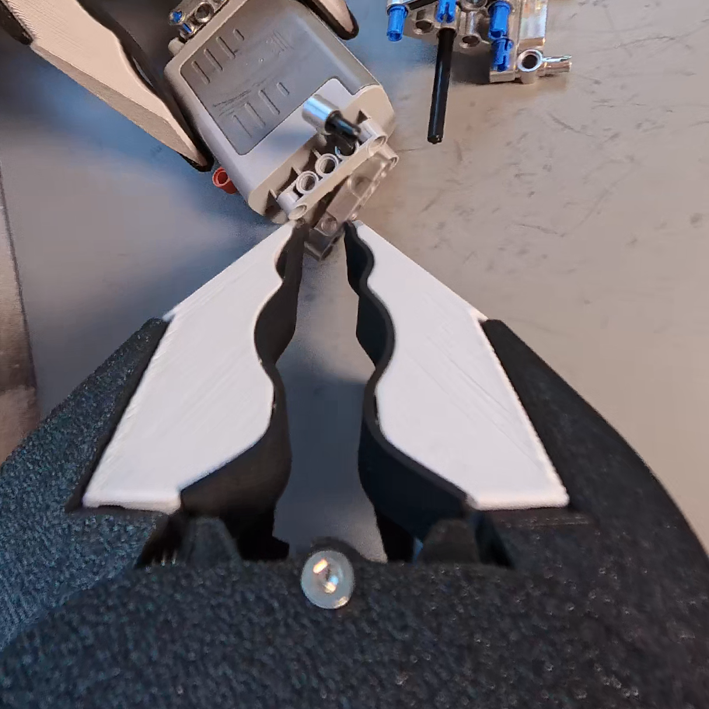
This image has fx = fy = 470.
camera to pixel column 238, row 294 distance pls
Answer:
Approx. 0.100 meters.
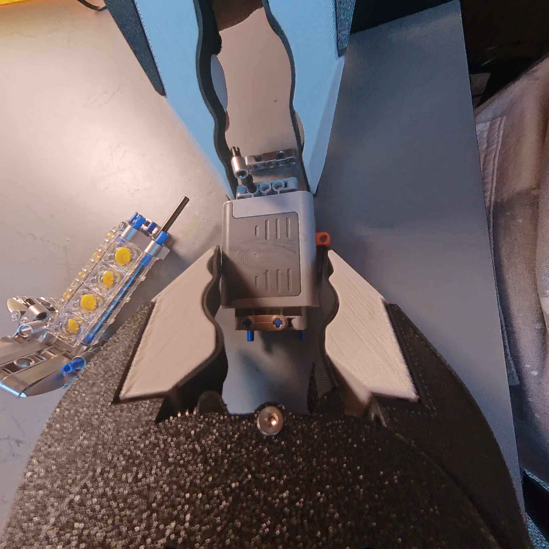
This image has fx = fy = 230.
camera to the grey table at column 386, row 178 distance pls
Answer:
Approx. 0.157 meters.
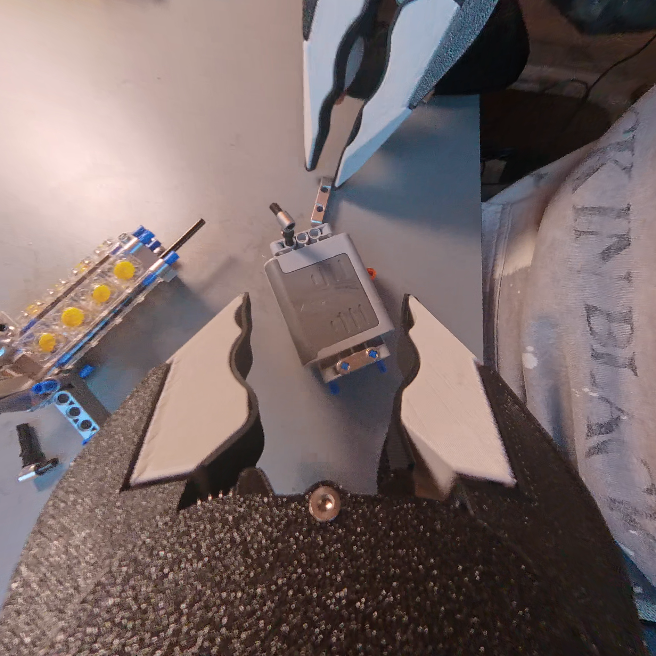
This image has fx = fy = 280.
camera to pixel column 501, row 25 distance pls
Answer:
Approx. 0.221 meters.
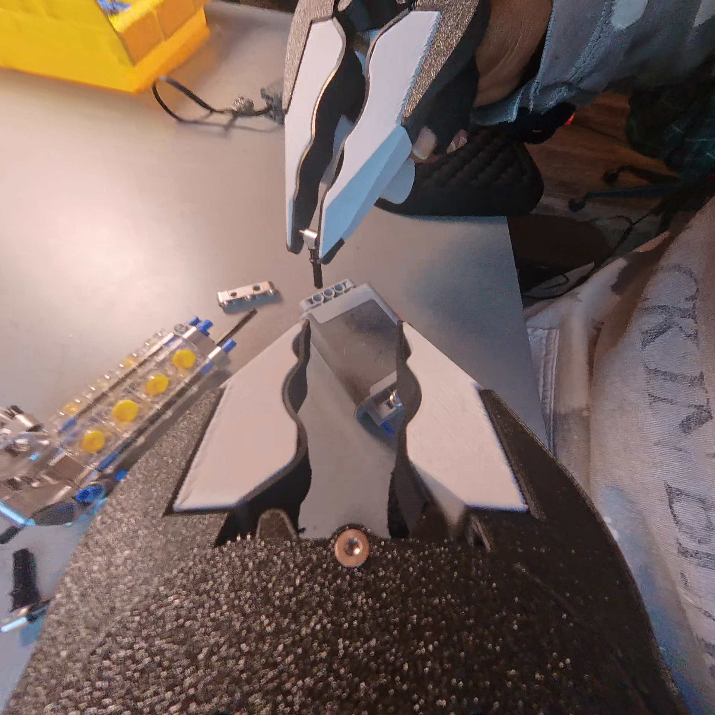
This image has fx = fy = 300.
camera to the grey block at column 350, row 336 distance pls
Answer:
Approx. 0.174 meters.
